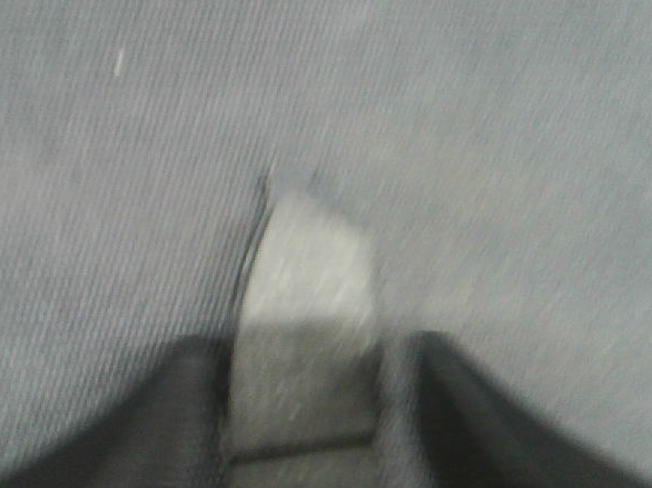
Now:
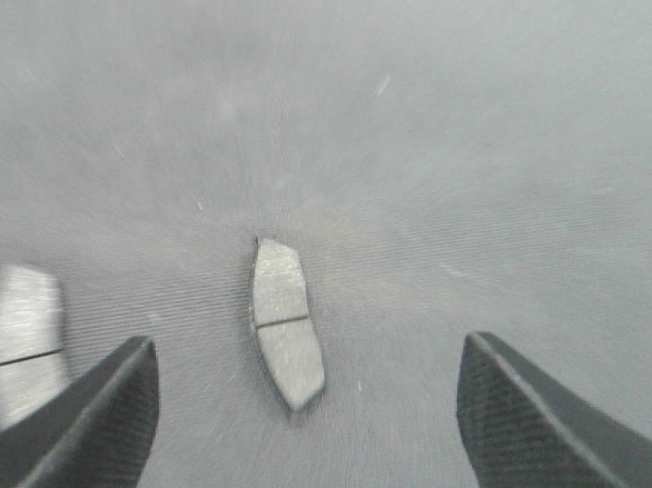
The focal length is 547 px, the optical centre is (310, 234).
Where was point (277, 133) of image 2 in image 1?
out of view
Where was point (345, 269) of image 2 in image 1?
[481, 291]
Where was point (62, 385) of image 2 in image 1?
out of view
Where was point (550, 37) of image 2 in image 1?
out of view
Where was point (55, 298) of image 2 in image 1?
out of view
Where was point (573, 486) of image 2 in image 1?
on the gripper
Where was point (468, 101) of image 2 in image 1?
out of view
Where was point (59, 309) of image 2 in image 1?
out of view
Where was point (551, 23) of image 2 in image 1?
out of view
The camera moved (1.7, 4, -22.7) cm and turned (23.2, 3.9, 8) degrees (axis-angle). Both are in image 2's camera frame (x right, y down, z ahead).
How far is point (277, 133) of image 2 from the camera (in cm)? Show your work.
Match in image 1: out of view, so can't triangulate
Depth ≈ 39.2 cm
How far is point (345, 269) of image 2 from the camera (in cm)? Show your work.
Match in image 1: (481, 291)
Lens distortion: small
Corrected for the turn = (481, 291) rotated by (-23.2, -3.9, -8) degrees = (483, 508)
Parallax in y = 508 - 269 = 239 px
Pixels from centre = 508 - 234 = 274 px
Depth = (focal length * move down - pixels from centre * move ahead) / parallax = (547 * 4 - 274 * (-22.7)) / 239 = (2188 - (-6219.8)) / 239 = 8407.8 / 239 = 35.2 cm
